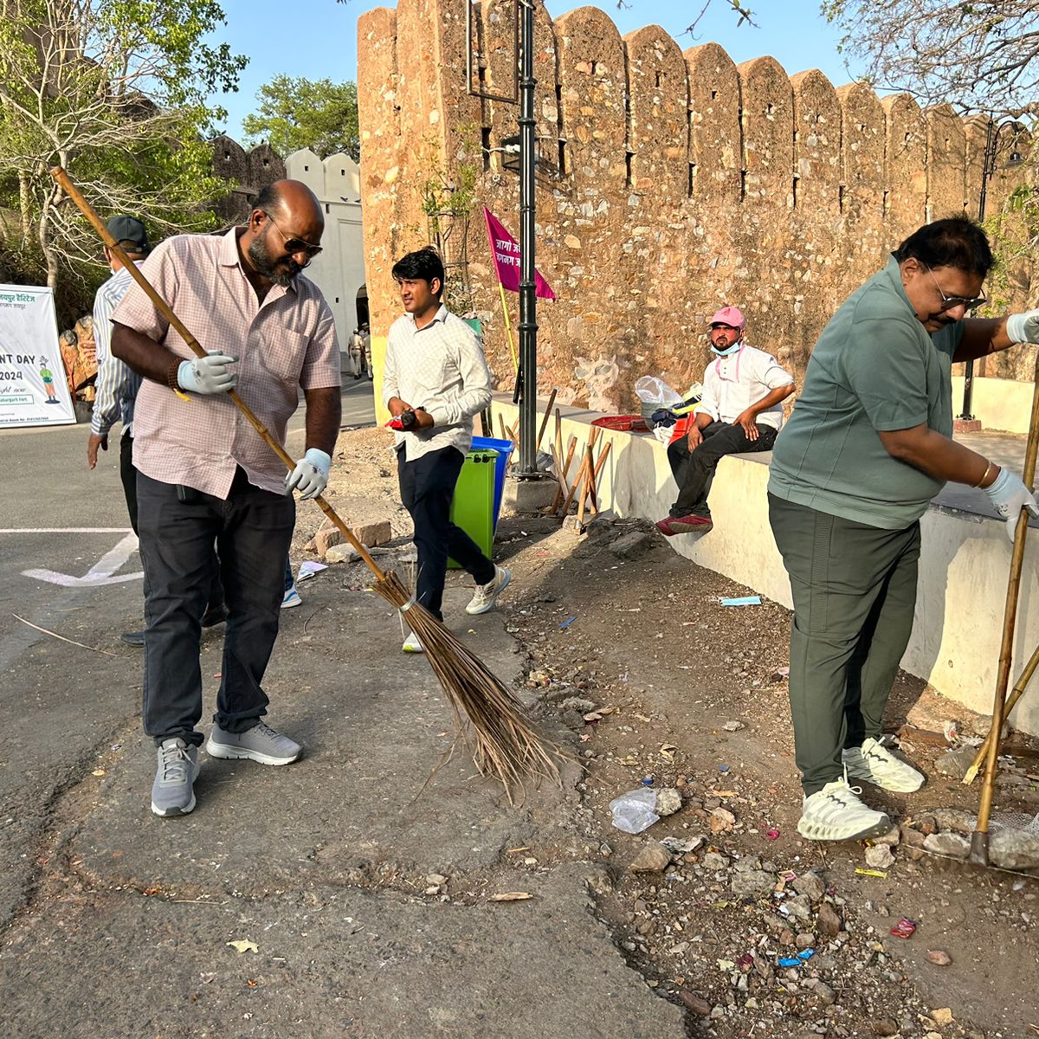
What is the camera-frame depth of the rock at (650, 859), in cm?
276.2
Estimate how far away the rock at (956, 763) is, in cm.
332.6
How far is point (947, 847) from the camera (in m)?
2.789
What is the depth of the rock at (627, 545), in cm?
625.0
